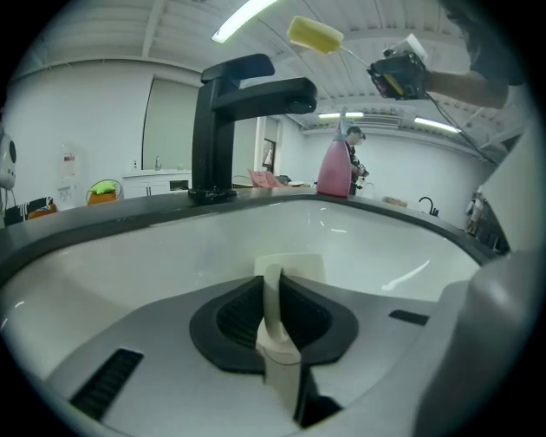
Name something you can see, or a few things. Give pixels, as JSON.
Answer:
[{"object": "thin cream wall", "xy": [271, 299]}]

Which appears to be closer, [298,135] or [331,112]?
[331,112]

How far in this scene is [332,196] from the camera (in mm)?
282

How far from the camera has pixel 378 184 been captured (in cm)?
332.9

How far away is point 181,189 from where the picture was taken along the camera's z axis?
1.728 meters

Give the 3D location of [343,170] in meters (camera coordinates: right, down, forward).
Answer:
(0.163, -0.109, 0.268)

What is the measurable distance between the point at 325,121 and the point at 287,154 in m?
1.840

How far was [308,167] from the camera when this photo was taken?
470.1 cm

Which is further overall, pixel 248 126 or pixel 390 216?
pixel 248 126

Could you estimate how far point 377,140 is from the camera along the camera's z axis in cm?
303.0

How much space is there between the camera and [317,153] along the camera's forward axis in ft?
14.339

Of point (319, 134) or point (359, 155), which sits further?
point (319, 134)

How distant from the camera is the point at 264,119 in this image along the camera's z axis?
295.0 cm

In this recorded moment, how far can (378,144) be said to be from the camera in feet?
9.991

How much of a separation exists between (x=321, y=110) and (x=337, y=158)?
4.253 meters

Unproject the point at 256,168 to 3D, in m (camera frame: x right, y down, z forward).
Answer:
(-0.428, -1.344, 3.339)

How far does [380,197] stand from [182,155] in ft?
17.121

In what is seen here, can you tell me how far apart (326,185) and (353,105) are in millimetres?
3556
